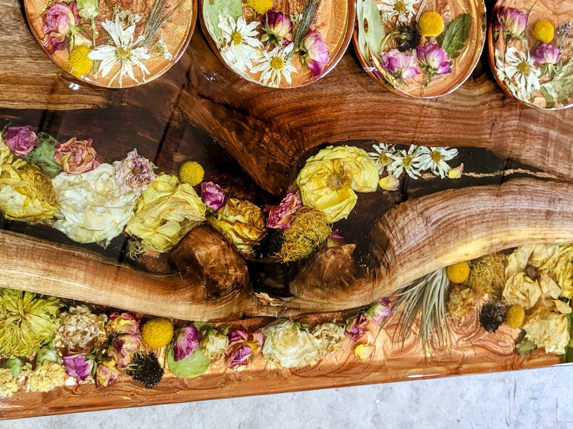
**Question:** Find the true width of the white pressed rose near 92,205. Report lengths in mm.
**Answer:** 50 mm.

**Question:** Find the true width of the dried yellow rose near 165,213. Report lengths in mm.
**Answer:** 44 mm.

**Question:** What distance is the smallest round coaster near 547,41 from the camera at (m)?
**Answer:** 0.458 m.

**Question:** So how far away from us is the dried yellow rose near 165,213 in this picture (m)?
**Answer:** 0.398 m.

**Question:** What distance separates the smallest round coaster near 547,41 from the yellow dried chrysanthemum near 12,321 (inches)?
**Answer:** 15.5 in.

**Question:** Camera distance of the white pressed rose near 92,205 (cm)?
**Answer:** 38.7 cm.

